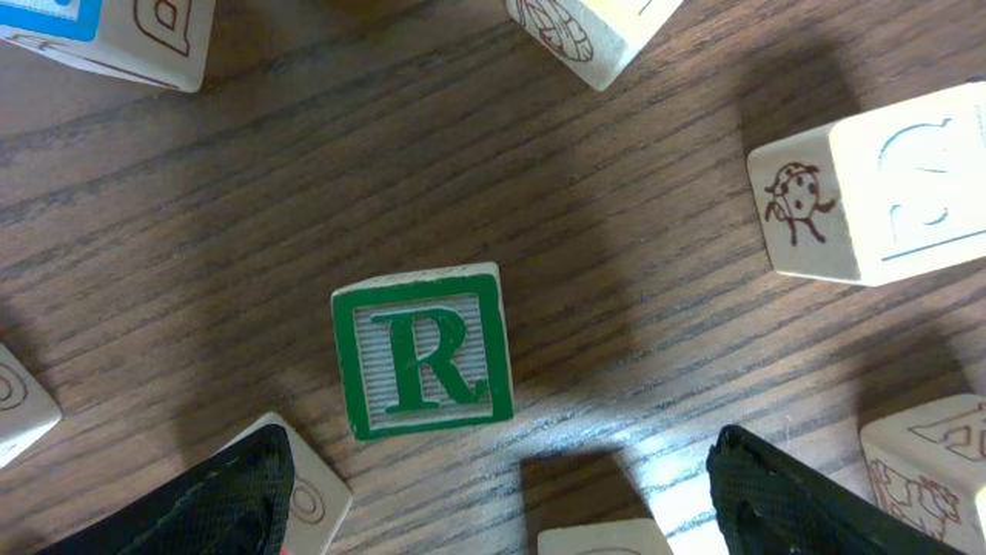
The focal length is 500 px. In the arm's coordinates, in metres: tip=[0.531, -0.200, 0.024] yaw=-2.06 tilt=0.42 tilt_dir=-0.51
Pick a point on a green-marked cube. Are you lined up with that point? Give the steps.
Green-marked cube: pixel (419, 321)
Where the gripper would land: (491, 413)
Gap right in the image ≈ -0.013 m
Gap up in the image ≈ 0.026 m
Image right, in the arm's axes = (cos(yaw), sin(yaw)) = (cos(-2.06), sin(-2.06)) = (-0.470, -0.883)
Image up, in the arm's axes = (-sin(yaw), cos(yaw)) = (0.883, -0.470)
Move = gap right × image right + gap up × image up = -0.013 × (-0.470, -0.883) + 0.026 × (0.883, -0.470) = (0.029, -0.001) m
New position = tip + move = (0.531, -0.200) + (0.029, -0.001) = (0.560, -0.201) m
Distance to move = √(0.029² + (-0.001)²) = 0.029 m
Lined up (within 0.02 m)? 0.029 ≥ 0.02, so no
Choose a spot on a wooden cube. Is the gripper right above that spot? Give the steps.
Wooden cube: pixel (868, 185)
Where the gripper would land: (491, 413)
Gap right in the image ≈ 0.066 m
Gap up in the image ≈ 0.051 m
Image right, in the arm's axes = (cos(yaw), sin(yaw)) = (cos(-2.06), sin(-2.06)) = (-0.470, -0.883)
Image up, in the arm's axes = (-sin(yaw), cos(yaw)) = (0.883, -0.470)
Move = gap right × image right + gap up × image up = 0.066 × (-0.470, -0.883) + 0.051 × (0.883, -0.470) = (0.014, -0.082) m
New position = tip + move = (0.531, -0.200) + (0.014, -0.082) = (0.545, -0.282) m
Distance to move = √(0.014² + (-0.082)²) = 0.083 m
Lined up (within 0.02 m)? 0.083 ≥ 0.02, so no
